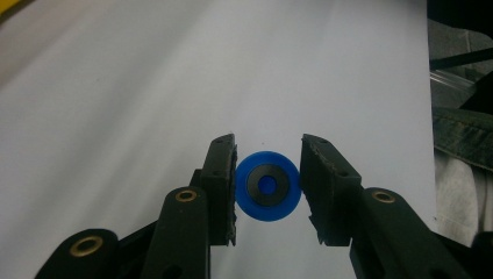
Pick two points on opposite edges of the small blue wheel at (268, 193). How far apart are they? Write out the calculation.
Actual size ≈ 2.5 cm
Edges: (268, 151), (268, 221)
Size in the image = 221 - 151 = 70 px
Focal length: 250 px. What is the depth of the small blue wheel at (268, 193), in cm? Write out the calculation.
Distance = focal length × actual size / size in the image = 250 × 2.5 / 70 = 8.9 cm
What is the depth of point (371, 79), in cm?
22.9
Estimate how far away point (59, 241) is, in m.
0.133
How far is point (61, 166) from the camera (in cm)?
15.1
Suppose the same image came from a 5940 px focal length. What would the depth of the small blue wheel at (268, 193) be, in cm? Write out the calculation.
Distance = focal length × actual size / size in the image = 5940 × 2.5 / 70 = 212.1 cm
